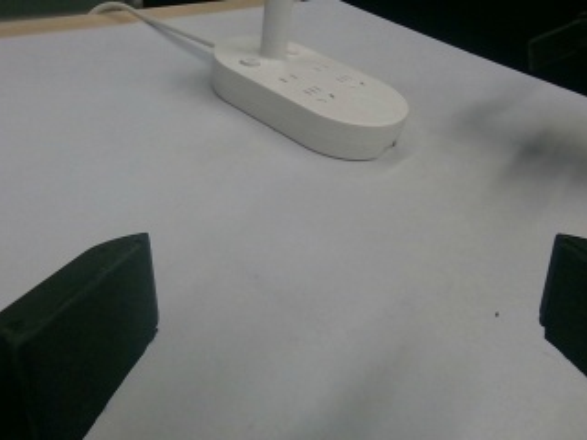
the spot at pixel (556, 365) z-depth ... 7.5 inches
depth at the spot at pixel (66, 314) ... 2.4 inches
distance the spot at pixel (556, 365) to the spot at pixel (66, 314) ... 8.6 inches
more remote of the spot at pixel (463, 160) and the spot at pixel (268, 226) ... the spot at pixel (463, 160)
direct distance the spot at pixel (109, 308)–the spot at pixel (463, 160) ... 12.4 inches
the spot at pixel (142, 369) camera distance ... 6.5 inches
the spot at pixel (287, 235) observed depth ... 9.1 inches
